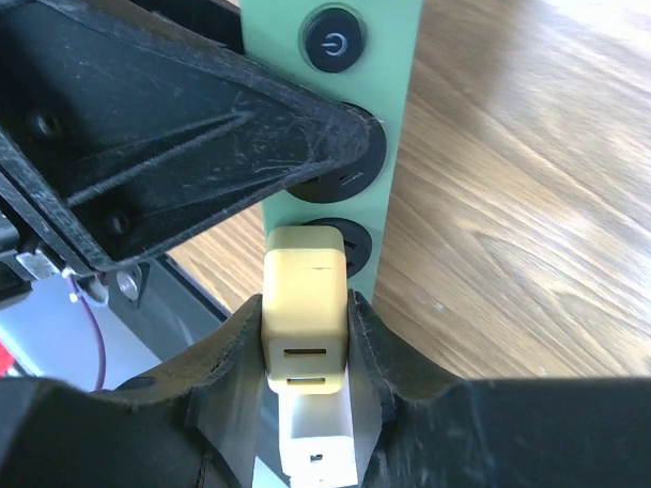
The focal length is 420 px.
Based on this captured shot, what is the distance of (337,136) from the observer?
0.114 meters

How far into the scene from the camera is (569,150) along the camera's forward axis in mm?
160

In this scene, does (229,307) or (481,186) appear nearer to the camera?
(481,186)

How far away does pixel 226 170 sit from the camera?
113 millimetres

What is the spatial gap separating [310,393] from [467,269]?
10.6 cm

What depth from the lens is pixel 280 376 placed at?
0.429 feet

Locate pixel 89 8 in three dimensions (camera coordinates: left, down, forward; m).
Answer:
(0.044, -0.044, 0.077)

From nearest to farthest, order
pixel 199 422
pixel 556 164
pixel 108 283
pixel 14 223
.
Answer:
pixel 199 422 → pixel 14 223 → pixel 556 164 → pixel 108 283

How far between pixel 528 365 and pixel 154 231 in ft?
0.605

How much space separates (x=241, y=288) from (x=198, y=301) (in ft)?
0.200

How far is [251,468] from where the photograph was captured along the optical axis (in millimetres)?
104

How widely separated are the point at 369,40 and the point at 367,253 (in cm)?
7.5

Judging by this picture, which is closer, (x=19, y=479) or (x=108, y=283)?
(x=19, y=479)

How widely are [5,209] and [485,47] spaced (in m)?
0.165

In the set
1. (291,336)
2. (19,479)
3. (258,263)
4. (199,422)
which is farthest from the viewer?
(258,263)

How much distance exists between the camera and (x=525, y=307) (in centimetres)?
19.6

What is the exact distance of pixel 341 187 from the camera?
0.440ft

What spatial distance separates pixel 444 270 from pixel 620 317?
2.98 inches

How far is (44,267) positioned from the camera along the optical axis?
10.4cm

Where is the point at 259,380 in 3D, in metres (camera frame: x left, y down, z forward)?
(0.018, 0.038, 0.117)

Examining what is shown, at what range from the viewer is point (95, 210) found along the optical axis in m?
0.106

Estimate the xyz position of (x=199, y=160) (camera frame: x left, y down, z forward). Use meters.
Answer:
(0.033, -0.022, 0.109)

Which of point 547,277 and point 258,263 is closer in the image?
point 547,277
